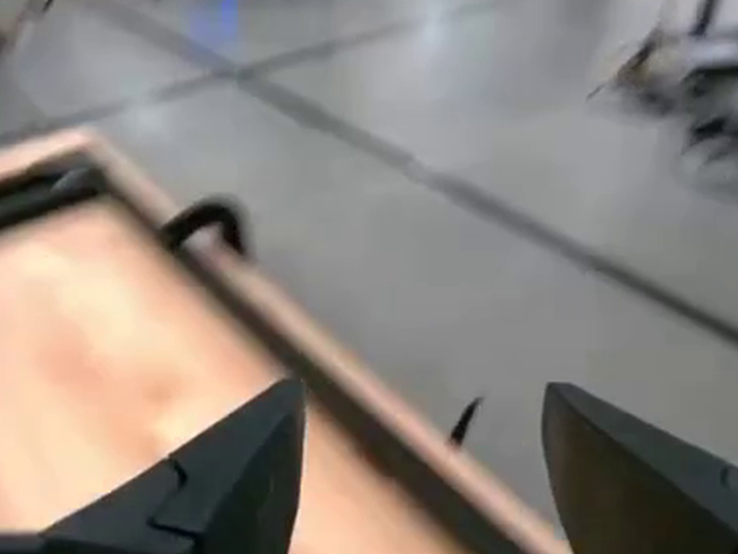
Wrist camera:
The front-to-back separation from pixel (378, 517) back to pixel (485, 36) is 3.37 meters.
Between pixel (626, 323) and pixel (212, 6), the one that lies farther from the camera is pixel (212, 6).
As the crow flies, pixel (618, 111) to pixel (495, 22) is 1.31 meters.
Pixel (618, 111) appears at a camera distance of 2.94 meters.
